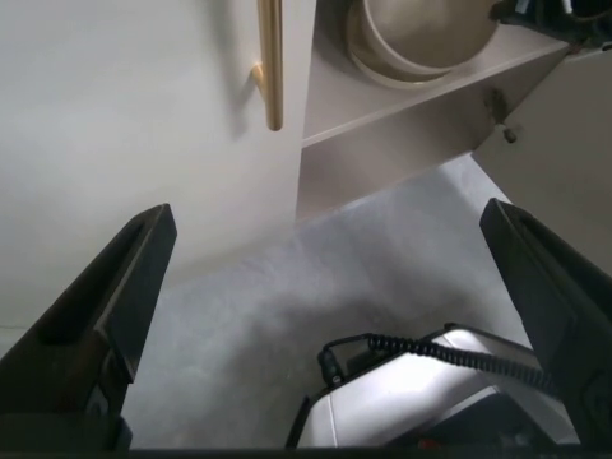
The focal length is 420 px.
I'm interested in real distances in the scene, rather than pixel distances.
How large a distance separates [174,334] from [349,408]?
362mm

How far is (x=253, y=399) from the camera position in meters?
0.736

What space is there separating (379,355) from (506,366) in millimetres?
164

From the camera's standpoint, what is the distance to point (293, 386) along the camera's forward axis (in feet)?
2.461

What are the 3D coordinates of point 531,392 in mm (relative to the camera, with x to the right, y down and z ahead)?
(294, 213, 545)

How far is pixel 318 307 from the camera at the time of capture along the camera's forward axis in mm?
791

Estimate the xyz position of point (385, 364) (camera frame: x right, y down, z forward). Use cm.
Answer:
(10.3, 17.5, 54.0)

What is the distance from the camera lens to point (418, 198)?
34.43 inches

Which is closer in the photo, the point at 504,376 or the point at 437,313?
the point at 504,376

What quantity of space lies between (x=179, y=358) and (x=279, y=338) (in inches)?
7.17

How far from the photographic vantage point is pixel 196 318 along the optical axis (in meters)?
0.753

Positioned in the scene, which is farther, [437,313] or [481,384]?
[437,313]

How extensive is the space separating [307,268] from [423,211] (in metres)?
0.274

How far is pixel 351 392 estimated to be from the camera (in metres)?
0.533

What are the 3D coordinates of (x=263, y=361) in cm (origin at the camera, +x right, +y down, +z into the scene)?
(-7.8, 24.0, 75.3)

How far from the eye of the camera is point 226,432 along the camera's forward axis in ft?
2.354

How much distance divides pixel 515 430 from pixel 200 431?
495 millimetres

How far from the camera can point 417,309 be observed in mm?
817

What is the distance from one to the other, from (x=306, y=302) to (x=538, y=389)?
1.302ft

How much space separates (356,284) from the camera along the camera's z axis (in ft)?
2.666

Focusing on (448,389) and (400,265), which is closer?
(448,389)
